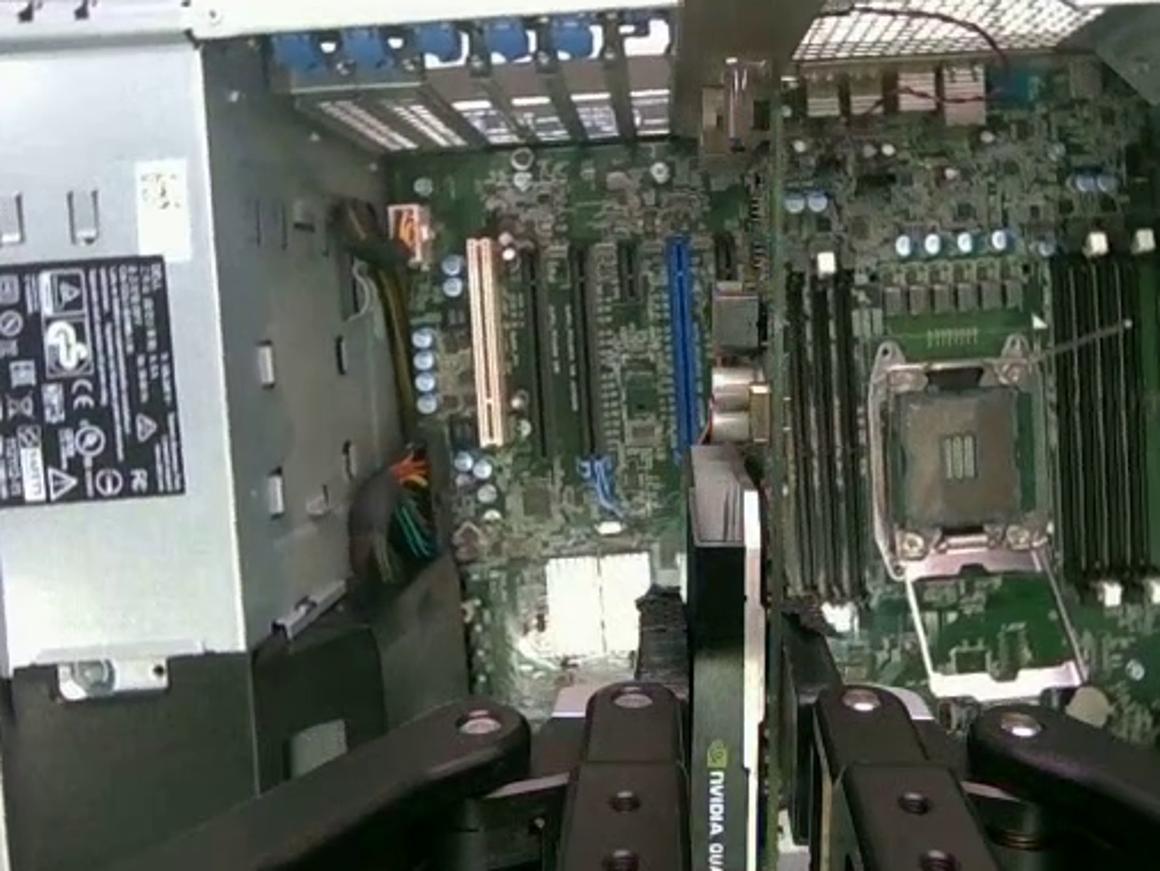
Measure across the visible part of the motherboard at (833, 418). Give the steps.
Actual span ≈ 30.8 cm
Endpoints: (429, 451), (1152, 393)
Span in pixels = √((1152 - 429)² + (451 - 393)²) = 725 px
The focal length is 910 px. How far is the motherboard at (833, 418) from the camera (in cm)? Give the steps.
Depth = focal length × actual span / span in pixels = 910 × 30.8 / 725 = 38.7 cm
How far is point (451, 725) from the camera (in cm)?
9.8
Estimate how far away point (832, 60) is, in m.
0.349
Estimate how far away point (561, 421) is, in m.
0.384
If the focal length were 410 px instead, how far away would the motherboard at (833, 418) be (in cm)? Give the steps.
Depth = focal length × actual span / span in pixels = 410 × 30.8 / 725 = 17.4 cm
